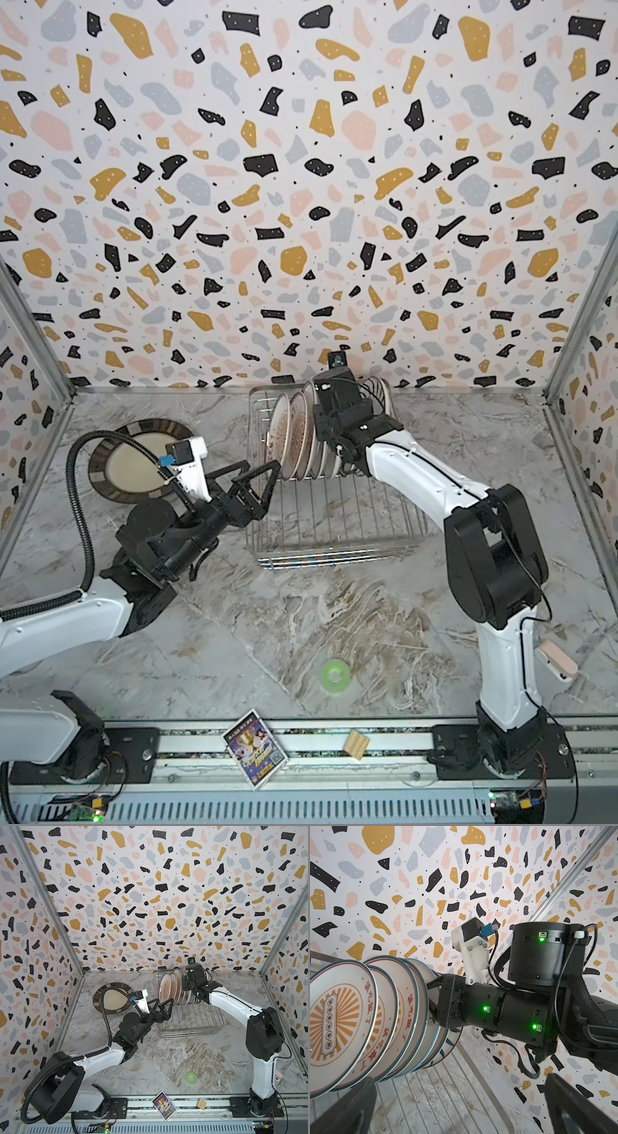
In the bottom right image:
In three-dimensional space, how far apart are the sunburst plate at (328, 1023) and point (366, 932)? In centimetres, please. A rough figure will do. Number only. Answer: 29
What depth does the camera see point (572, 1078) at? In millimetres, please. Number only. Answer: 613
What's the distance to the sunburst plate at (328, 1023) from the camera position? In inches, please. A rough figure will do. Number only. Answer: 10
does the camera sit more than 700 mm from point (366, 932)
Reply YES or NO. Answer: NO
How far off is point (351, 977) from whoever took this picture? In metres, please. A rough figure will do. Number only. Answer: 0.26
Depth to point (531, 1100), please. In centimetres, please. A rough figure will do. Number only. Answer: 66
